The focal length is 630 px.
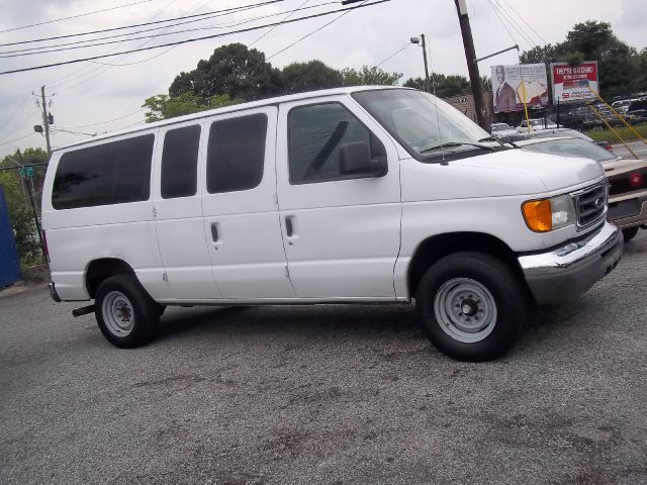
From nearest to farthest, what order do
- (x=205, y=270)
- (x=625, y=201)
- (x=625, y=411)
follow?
1. (x=625, y=411)
2. (x=205, y=270)
3. (x=625, y=201)

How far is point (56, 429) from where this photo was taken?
4766 millimetres

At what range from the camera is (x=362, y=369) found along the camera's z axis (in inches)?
198

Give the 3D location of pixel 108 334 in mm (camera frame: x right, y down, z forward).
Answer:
(-2358, 1015, 6961)

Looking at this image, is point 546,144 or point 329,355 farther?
point 546,144

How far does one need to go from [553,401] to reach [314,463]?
1.54m

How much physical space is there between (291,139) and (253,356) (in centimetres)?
202

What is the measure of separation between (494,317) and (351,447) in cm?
152

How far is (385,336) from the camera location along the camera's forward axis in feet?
19.0

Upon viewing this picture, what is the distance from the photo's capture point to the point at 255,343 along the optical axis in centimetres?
632

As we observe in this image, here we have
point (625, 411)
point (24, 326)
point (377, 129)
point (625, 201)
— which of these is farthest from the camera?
point (24, 326)

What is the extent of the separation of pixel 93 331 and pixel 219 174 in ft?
12.1

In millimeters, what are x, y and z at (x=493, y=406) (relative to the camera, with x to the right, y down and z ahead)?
(1074, 1036, 3998)

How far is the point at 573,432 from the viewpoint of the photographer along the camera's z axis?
11.6 feet

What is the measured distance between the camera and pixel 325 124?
17.3 ft

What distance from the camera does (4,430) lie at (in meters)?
4.93

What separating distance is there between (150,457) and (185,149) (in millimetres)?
3061

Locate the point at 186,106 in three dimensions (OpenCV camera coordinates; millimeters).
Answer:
(-5832, -5789, 27000)

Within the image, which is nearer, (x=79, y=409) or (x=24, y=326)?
(x=79, y=409)

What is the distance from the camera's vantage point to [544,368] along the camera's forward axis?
448 centimetres

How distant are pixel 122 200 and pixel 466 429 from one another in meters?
4.28

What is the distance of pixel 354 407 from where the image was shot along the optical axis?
14.1 ft

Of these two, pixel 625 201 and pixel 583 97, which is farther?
pixel 583 97
